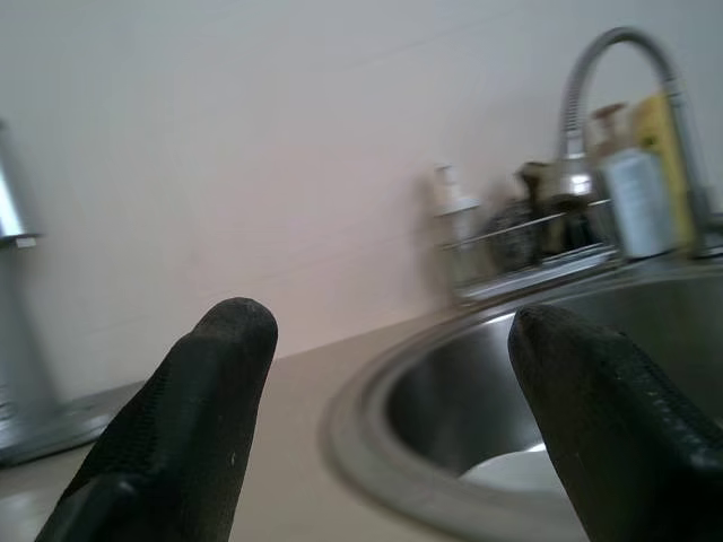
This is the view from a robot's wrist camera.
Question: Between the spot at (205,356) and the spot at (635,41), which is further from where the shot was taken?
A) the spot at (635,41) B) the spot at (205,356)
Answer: A

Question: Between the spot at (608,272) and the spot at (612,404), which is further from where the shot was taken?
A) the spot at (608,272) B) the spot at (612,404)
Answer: A

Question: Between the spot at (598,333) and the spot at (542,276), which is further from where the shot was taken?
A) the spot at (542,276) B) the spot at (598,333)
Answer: A

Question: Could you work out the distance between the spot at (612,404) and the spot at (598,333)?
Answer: 13 mm

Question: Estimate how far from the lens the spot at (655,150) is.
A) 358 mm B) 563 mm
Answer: B

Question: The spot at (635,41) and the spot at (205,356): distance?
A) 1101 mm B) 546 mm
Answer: B

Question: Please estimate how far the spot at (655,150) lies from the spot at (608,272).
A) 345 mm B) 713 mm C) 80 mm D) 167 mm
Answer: D

